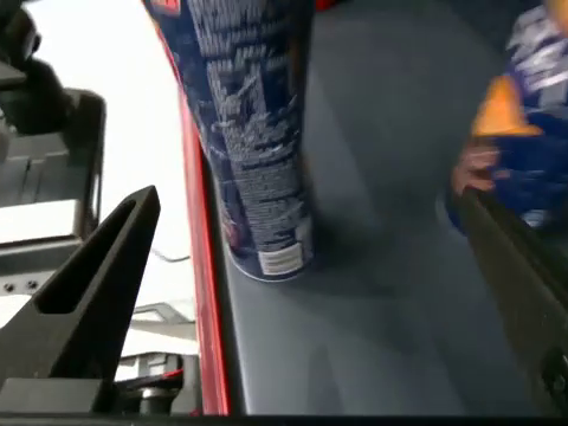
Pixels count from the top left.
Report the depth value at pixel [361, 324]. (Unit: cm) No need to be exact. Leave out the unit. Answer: 24
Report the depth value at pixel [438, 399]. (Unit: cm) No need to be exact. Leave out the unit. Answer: 22
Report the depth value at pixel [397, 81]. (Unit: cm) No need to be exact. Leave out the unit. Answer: 37
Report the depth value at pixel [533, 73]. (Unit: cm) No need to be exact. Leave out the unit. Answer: 18
